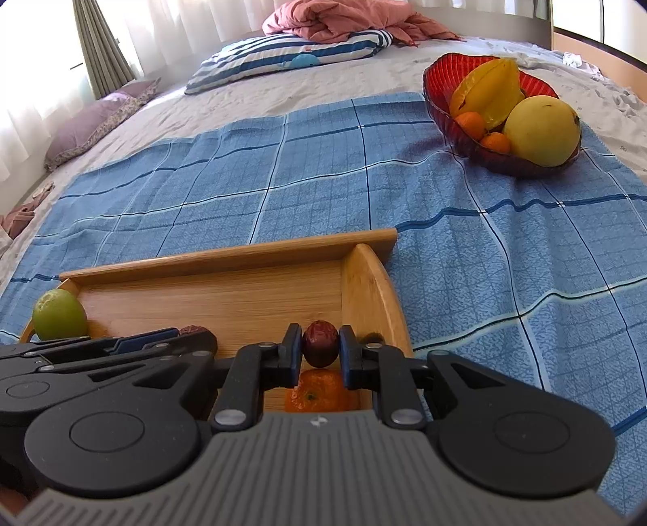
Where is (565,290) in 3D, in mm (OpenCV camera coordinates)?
(181, 24, 167)

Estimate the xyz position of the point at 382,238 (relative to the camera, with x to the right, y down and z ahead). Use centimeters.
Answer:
(4.4, -1.4, 21.0)

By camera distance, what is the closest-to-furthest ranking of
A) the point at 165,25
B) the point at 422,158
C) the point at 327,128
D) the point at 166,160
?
the point at 422,158
the point at 327,128
the point at 166,160
the point at 165,25

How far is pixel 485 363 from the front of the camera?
0.149 meters

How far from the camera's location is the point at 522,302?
0.545 ft

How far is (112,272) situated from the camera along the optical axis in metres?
0.248

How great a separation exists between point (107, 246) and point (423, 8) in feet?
4.980

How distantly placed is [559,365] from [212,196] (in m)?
0.364

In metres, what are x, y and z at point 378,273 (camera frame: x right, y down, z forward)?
(0.034, 0.009, 0.178)

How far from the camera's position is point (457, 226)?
8.77 inches

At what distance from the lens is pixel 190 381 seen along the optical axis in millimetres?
69

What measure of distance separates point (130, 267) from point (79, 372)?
18.6 centimetres

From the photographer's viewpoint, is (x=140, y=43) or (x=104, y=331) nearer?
(x=104, y=331)

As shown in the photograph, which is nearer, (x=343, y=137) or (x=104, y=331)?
(x=104, y=331)

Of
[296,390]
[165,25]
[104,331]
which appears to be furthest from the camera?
[165,25]

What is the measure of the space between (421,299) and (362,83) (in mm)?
553

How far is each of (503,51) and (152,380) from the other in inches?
46.25

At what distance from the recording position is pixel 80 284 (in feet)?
0.858

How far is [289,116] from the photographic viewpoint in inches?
17.52

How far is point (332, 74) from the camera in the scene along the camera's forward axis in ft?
2.177

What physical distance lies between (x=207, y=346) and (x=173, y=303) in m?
0.073

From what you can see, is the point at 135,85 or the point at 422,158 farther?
the point at 135,85

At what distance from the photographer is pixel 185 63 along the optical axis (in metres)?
1.220
